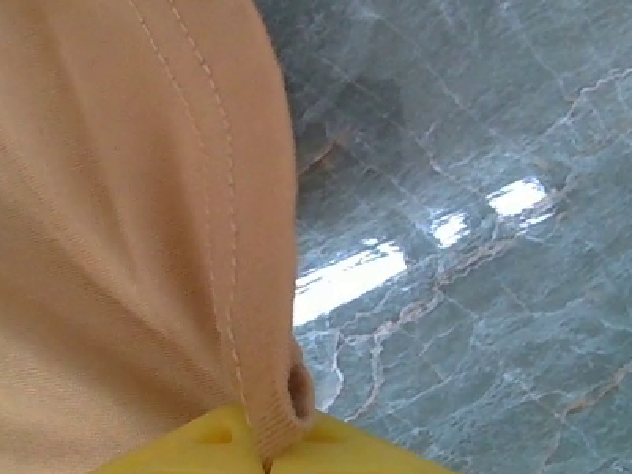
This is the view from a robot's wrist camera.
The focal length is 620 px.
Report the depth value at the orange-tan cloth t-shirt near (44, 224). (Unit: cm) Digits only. 11.5
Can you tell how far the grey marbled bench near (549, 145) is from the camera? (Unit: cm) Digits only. 12.2
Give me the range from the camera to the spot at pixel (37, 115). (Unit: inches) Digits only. 4.2
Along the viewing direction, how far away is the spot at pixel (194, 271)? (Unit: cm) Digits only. 11.6
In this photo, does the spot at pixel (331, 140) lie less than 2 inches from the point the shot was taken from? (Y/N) N
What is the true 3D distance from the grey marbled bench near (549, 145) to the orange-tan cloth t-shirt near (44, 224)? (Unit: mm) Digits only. 99
